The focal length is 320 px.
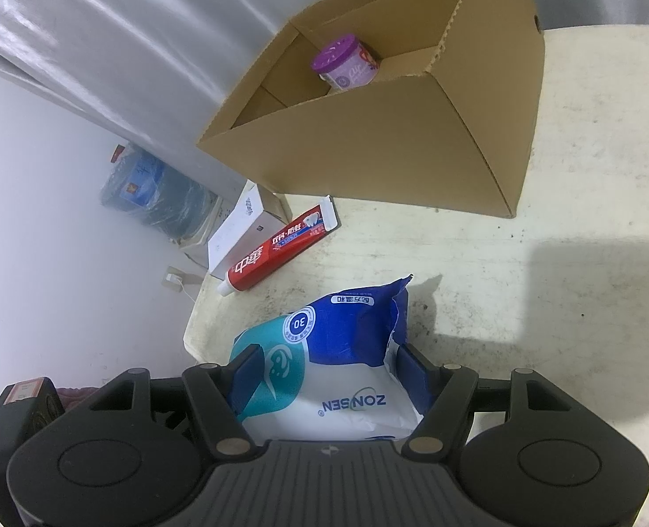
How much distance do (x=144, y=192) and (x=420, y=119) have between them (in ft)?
3.45

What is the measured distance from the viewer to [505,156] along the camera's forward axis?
151 mm

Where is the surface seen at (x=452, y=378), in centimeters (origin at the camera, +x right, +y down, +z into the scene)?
(3.6, 3.2, 8.3)

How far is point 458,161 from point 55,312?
1.27 meters

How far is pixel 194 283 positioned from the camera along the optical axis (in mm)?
1305

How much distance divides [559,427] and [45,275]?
4.186 ft

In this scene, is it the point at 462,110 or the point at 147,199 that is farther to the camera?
the point at 147,199

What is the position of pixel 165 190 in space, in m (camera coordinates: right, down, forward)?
(-0.532, -0.246, 0.993)

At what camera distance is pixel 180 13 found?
0.41 metres

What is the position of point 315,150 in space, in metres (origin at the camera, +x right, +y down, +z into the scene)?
(-0.006, -0.078, 0.218)

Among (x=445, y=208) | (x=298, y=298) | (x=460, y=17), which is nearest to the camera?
(x=460, y=17)

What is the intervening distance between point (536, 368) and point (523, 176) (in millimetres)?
115

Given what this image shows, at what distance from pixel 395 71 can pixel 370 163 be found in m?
0.20

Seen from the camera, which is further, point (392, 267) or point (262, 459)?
point (392, 267)

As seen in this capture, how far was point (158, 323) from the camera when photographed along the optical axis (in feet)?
3.91

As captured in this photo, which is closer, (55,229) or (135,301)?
(55,229)

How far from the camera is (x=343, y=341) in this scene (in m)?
0.12

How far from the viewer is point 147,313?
3.775 feet

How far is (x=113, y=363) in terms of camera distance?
1.06 m

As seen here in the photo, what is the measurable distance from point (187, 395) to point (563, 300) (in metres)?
0.17

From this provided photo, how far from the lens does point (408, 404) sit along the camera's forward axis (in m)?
0.11

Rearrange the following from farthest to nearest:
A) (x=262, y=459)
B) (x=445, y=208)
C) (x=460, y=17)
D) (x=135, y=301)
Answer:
(x=135, y=301) > (x=445, y=208) > (x=460, y=17) > (x=262, y=459)

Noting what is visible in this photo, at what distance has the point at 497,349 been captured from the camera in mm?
151
